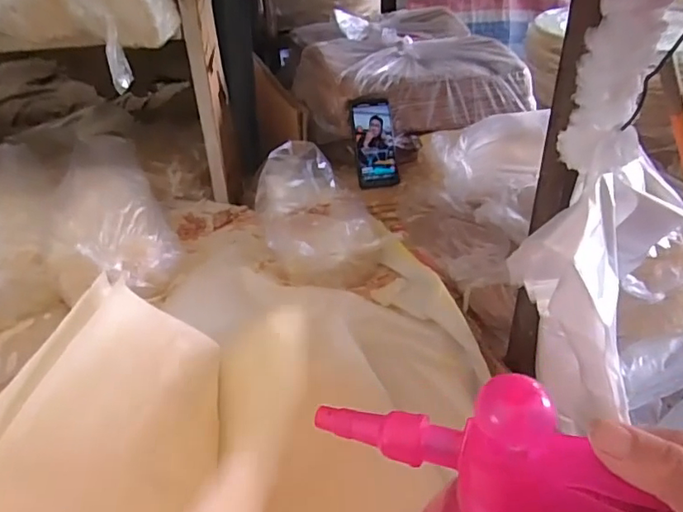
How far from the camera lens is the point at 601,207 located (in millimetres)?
397

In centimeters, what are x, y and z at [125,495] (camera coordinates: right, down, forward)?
(-16.8, 18.7, 41.3)

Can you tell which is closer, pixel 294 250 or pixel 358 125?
pixel 294 250

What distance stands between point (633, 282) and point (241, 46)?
1105mm

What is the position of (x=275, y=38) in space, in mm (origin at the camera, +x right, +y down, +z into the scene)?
(-201, -664, 1605)

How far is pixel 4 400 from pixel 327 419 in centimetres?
29.4

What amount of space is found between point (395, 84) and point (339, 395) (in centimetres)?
68.6

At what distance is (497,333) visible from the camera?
64.5 cm

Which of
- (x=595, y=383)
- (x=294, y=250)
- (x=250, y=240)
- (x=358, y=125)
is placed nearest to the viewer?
(x=595, y=383)

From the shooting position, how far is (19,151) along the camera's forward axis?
930 mm

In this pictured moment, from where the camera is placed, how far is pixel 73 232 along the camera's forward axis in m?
0.703

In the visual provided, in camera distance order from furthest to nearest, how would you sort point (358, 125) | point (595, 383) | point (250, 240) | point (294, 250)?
point (358, 125) → point (250, 240) → point (294, 250) → point (595, 383)

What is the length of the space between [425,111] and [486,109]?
141 mm

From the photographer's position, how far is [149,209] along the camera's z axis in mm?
764

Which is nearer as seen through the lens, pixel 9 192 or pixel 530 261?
pixel 530 261

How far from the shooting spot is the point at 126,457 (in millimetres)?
433

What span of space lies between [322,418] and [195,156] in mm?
912

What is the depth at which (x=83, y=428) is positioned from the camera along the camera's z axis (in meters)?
0.429

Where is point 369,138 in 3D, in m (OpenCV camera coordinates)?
(0.052, -0.218, 0.972)

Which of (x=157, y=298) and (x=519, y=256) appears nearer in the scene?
(x=519, y=256)

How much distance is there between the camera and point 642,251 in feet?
1.491

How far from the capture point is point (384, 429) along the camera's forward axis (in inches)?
10.11

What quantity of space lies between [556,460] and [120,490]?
342 mm
